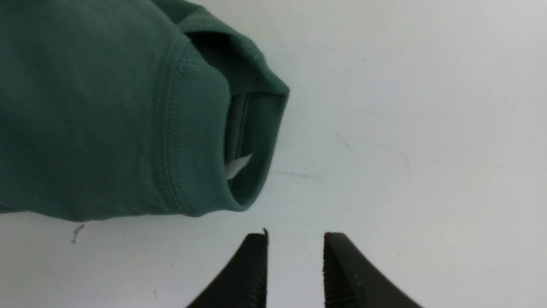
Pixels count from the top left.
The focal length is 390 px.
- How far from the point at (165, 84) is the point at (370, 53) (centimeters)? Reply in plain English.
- About 10.4 centimeters, straight-line.
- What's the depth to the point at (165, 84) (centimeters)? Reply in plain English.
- It's roughly 16.4 centimeters from the lens.
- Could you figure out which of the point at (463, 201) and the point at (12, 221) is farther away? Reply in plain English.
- My answer is the point at (12, 221).
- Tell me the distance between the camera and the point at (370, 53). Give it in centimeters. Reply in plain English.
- About 20.0 centimeters from the camera.
